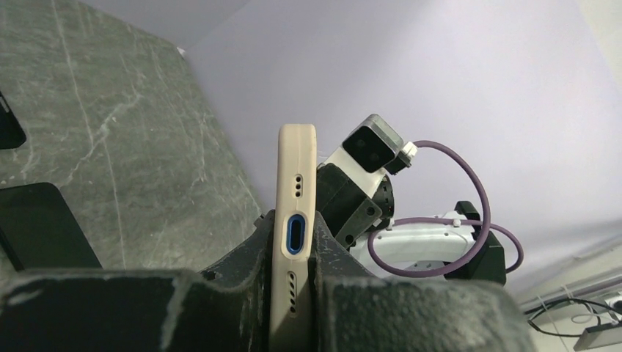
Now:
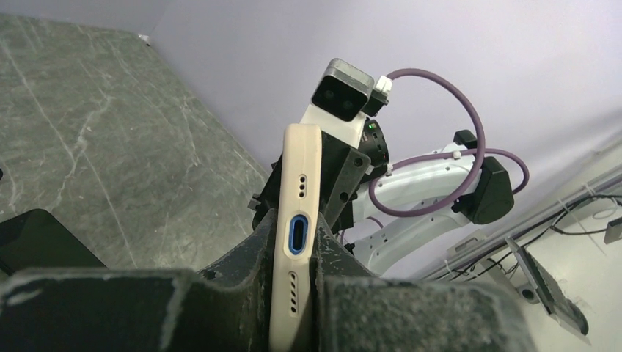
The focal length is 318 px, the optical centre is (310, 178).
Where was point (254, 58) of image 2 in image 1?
[280, 95]
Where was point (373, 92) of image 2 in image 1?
moved
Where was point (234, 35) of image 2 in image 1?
[266, 71]
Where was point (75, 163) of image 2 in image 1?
[93, 147]
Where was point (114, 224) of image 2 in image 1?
[115, 218]
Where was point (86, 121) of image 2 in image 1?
[113, 111]
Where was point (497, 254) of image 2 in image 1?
hidden
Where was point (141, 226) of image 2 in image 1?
[139, 227]
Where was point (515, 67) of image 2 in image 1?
[515, 162]
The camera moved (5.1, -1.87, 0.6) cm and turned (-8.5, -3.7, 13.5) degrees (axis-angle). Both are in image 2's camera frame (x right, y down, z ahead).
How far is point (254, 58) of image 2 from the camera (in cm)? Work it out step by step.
Match in image 1: (280, 95)
Lens distortion: small
With the camera's turn undone = (280, 95) rotated by (8.5, 3.7, -13.5) degrees = (274, 51)
Disparity in x = 274 - 254 = 20 px
Pixels from centre = 274 - 310 = -36 px
Depth = (focal length · move right - pixels from centre · move ahead) / disparity = (318 · 5.1 - (-36) · 0.6) / 20 = (1621.8 - (-21.6)) / 20 = 1643.4 / 20 = 82.2 cm
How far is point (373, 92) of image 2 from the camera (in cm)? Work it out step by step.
Match in image 1: it moved, so can't triangulate
Estimated depth ≈ 26.4 cm
